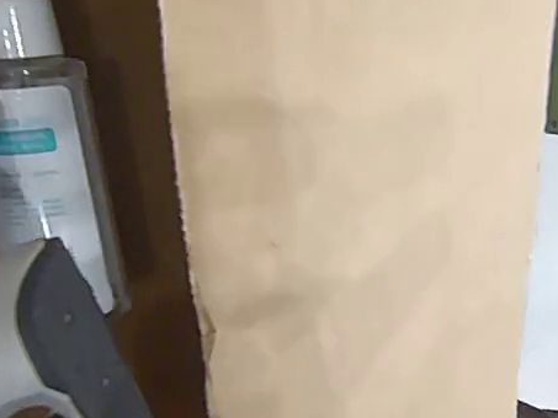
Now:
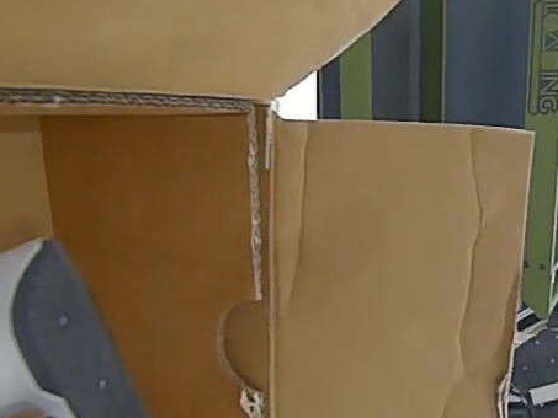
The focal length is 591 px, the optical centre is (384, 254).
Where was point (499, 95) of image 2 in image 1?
out of view
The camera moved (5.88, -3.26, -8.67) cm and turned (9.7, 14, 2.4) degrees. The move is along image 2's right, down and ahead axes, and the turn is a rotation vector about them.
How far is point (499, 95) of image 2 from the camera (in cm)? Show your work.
Match in image 1: out of view, so can't triangulate
Estimated depth: about 123.9 cm
